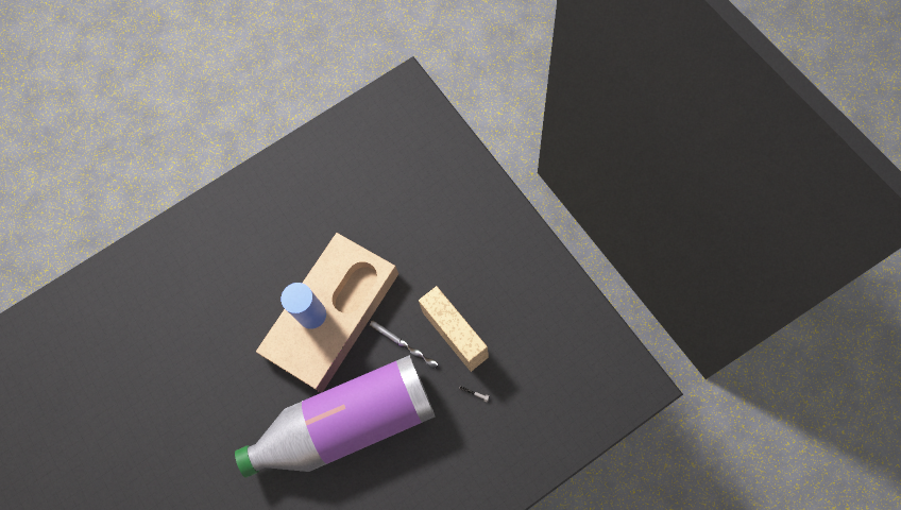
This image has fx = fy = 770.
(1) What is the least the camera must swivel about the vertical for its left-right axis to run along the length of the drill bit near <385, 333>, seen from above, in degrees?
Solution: 34
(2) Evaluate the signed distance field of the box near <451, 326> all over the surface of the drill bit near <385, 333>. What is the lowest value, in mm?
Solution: 23
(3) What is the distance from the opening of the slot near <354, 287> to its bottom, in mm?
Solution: 19
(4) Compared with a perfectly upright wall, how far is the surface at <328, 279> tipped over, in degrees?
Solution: 90
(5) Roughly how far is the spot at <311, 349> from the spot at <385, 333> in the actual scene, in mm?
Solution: 83
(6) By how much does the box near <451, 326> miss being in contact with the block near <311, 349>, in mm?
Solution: 49
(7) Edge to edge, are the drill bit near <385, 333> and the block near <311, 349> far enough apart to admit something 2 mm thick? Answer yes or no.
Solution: yes
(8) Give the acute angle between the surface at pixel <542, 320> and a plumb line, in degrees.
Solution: 90
